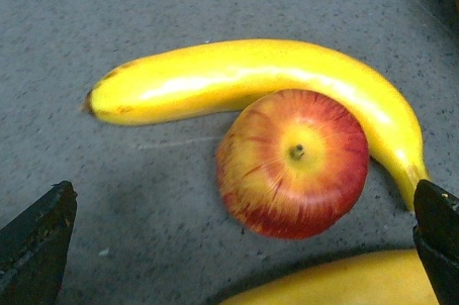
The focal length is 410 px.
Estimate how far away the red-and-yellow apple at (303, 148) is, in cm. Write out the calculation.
Actual size: about 7.0 cm
Endpoints: (250, 229), (335, 101)
Size in pixels = sqrt((335 - 250)^2 + (229 - 101)^2) = 154 px
Depth = focal length * actual size / size in pixels = 410 * 7.0 / 154 = 18.6 cm
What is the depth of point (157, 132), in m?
0.24
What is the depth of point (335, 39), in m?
0.28
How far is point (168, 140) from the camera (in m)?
0.24
